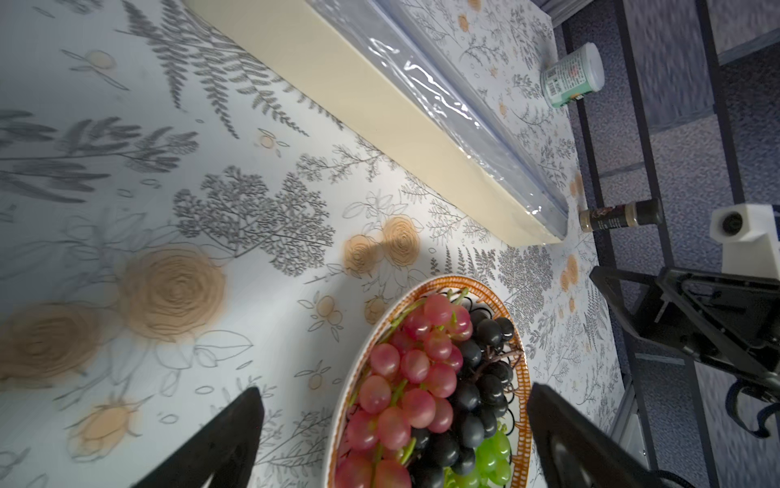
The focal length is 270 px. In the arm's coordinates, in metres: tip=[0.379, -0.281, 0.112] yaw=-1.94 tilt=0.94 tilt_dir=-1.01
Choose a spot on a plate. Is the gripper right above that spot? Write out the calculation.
Plate: pixel (480, 299)
Going straight down, the gripper lands at: (299, 362)
Error right in the picture ≈ 0.137 m
Error up in the picture ≈ 0.037 m
Picture right, in the arm's axes = (cos(yaw), sin(yaw)) = (cos(-1.94), sin(-1.94)) = (-0.361, -0.933)
Picture up, in the arm's axes = (-sin(yaw), cos(yaw)) = (0.933, -0.361)
Move = error right * picture right + error up * picture up = 0.137 * (-0.361, -0.933) + 0.037 * (0.933, -0.361) = (-0.015, -0.141) m
Goal = tip + move = (0.379, -0.281) + (-0.015, -0.141) = (0.364, -0.422) m
Distance to move = sqrt((-0.015)^2 + (-0.141)^2) = 0.142 m
Lined up (within 0.02 m)? 0.142 >= 0.02, so no
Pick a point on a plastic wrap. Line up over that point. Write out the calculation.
Plastic wrap: pixel (380, 29)
Going straight down, the gripper lands at: (299, 362)
Error right in the picture ≈ 0.005 m
Error up in the picture ≈ 0.169 m
Picture right, in the arm's axes = (cos(yaw), sin(yaw)) = (cos(-1.94), sin(-1.94)) = (-0.361, -0.933)
Picture up, in the arm's axes = (-sin(yaw), cos(yaw)) = (0.933, -0.361)
Move = error right * picture right + error up * picture up = 0.005 * (-0.361, -0.933) + 0.169 * (0.933, -0.361) = (0.156, -0.066) m
Goal = tip + move = (0.379, -0.281) + (0.156, -0.066) = (0.535, -0.347) m
Distance to move = sqrt(0.156^2 + (-0.066)^2) = 0.169 m
Lined up before moving (within 0.02 m)? 0.169 >= 0.02, so no
